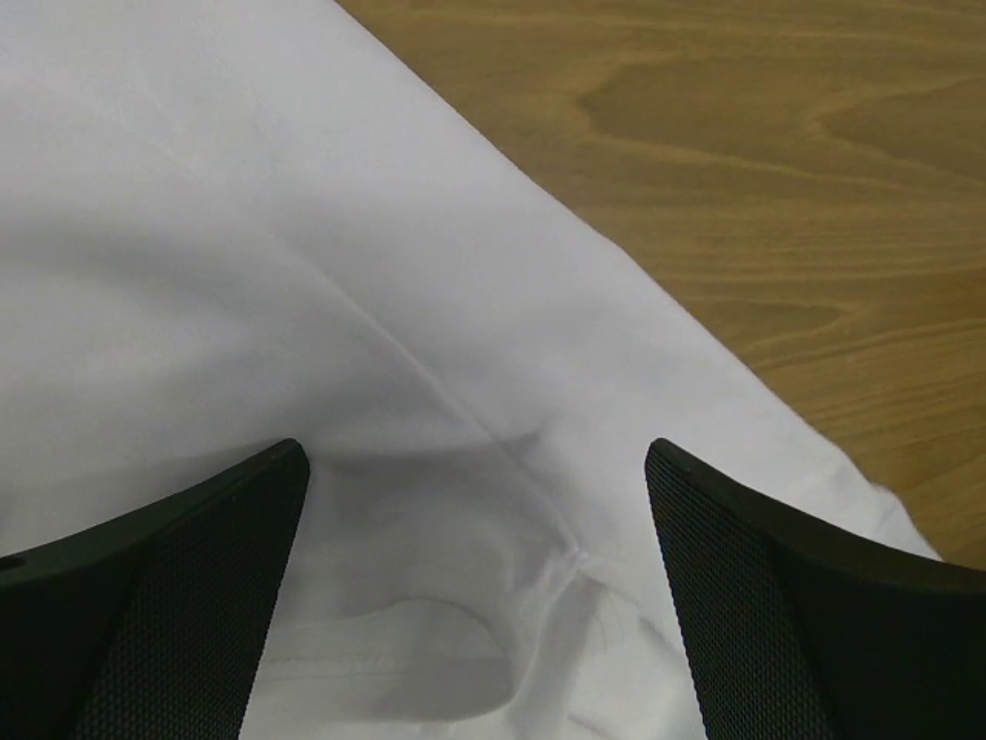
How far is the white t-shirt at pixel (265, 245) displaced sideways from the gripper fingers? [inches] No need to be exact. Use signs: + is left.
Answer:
+2
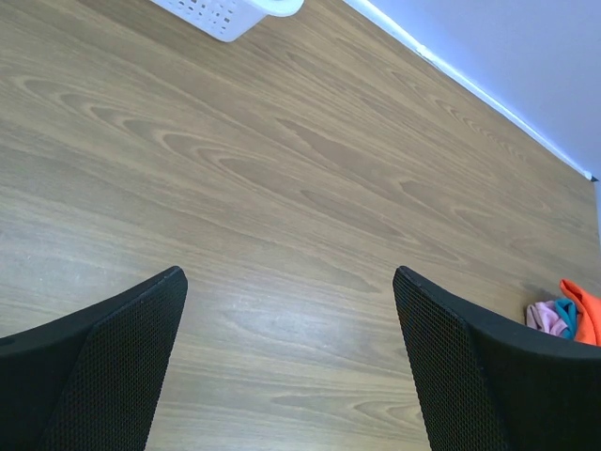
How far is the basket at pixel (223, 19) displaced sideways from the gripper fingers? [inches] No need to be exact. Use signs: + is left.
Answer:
+3
